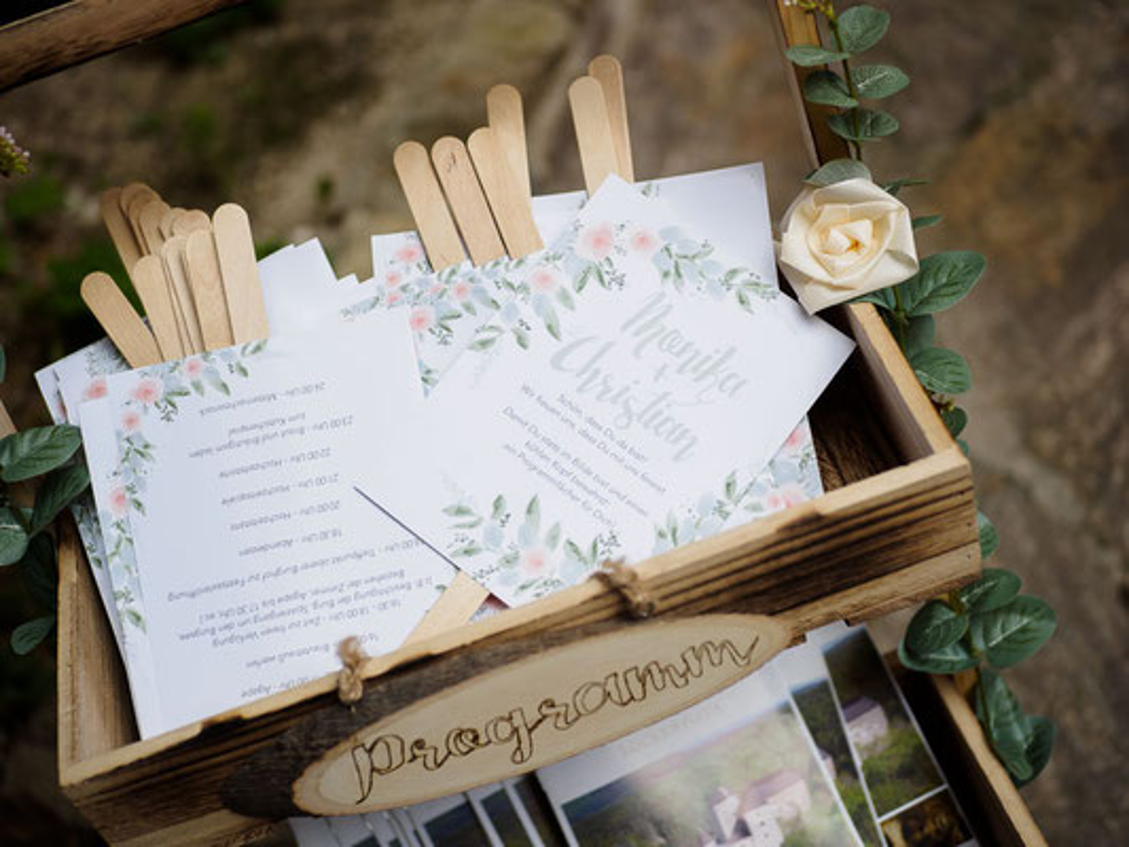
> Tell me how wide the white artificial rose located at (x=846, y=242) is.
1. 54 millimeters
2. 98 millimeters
1
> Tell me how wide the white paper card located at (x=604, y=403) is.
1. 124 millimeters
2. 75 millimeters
1
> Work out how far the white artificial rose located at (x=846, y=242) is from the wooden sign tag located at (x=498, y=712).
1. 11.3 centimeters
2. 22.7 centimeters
2
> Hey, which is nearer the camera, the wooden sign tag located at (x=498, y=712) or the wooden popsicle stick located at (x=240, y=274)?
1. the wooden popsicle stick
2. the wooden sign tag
2
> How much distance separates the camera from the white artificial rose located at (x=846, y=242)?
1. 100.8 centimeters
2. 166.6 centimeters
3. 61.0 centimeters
3
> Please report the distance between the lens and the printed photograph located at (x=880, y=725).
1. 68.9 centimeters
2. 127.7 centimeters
1
